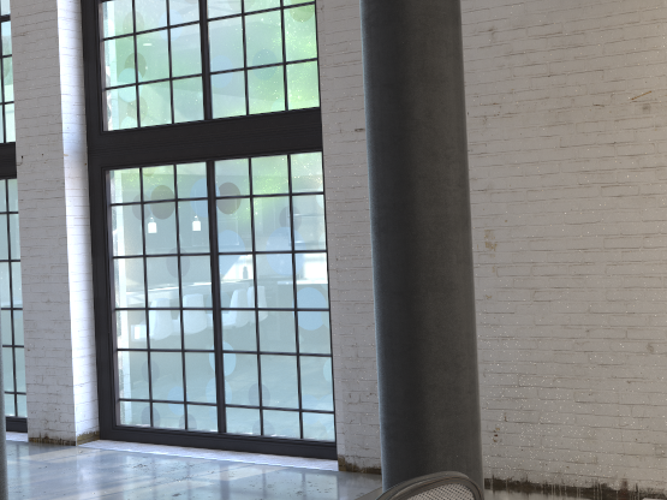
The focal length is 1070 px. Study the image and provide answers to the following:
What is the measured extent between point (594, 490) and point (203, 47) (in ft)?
14.1

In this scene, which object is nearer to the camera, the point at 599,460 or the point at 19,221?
the point at 599,460

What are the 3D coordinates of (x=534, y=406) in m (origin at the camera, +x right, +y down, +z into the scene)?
(1.23, 0.96, 6.52)

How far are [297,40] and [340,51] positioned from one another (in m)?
0.67

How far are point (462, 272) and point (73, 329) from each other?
14.0 ft

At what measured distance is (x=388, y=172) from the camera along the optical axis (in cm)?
536

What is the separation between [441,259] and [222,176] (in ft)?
10.5

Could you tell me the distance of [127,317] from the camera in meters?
8.72

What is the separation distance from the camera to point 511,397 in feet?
21.6

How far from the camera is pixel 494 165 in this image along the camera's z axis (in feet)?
21.6

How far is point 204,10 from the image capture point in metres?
8.13

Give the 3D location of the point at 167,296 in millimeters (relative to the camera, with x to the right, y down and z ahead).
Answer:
(-1308, 363, 8478)

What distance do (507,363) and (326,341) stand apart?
1.57 m

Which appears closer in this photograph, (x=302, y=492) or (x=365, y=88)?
(x=365, y=88)

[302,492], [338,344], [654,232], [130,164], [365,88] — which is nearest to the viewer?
[365,88]

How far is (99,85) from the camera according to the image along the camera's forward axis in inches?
342

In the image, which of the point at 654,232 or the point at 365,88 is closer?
the point at 365,88

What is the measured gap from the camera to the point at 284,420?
26.0 feet

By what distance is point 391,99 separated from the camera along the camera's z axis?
17.5 feet

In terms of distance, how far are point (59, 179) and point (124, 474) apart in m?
2.50

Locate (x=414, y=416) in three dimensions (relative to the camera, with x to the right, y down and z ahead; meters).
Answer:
(0.40, 0.83, 5.35)

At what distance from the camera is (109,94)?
8.72 m

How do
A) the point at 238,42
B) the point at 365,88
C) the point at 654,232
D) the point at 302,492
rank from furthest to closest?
the point at 238,42 > the point at 302,492 > the point at 654,232 > the point at 365,88
